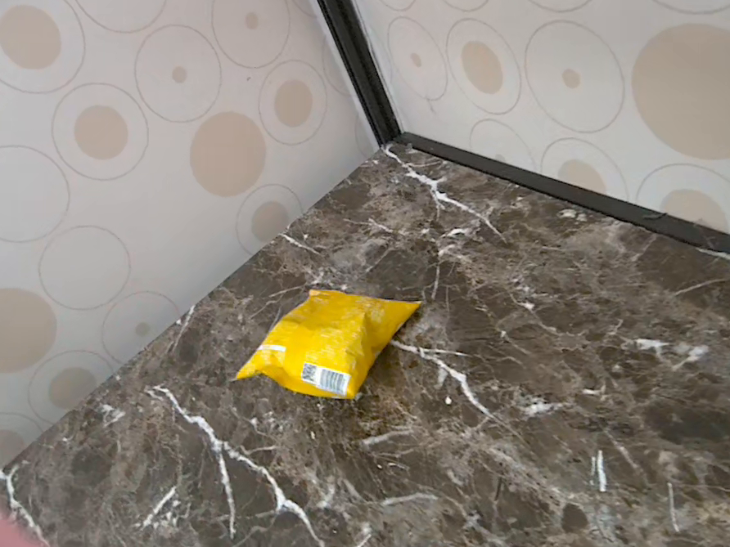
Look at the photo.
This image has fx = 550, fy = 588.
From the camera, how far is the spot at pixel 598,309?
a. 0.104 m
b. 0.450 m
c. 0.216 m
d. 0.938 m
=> b
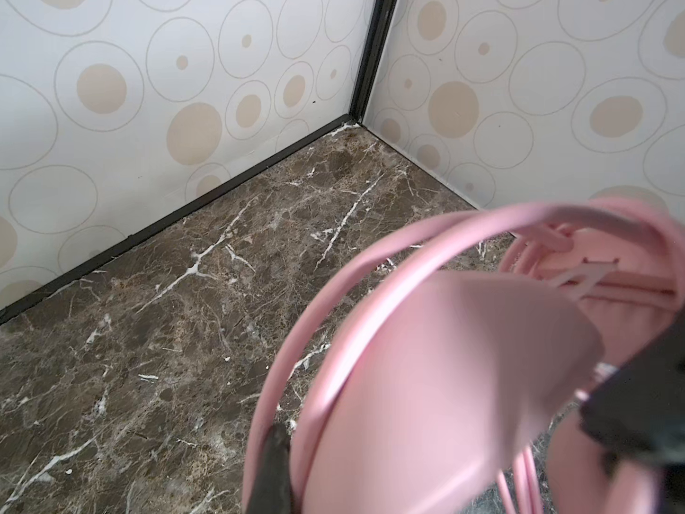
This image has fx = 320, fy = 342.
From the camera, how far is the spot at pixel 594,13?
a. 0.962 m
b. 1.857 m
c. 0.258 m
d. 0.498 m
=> d
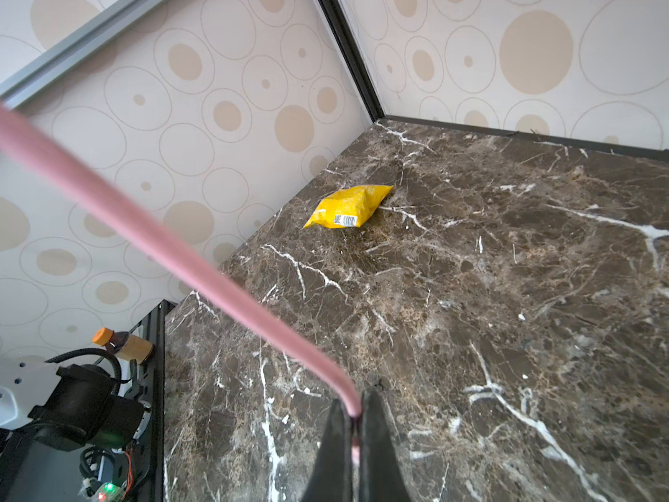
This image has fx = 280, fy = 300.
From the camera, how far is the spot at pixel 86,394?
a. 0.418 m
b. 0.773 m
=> a
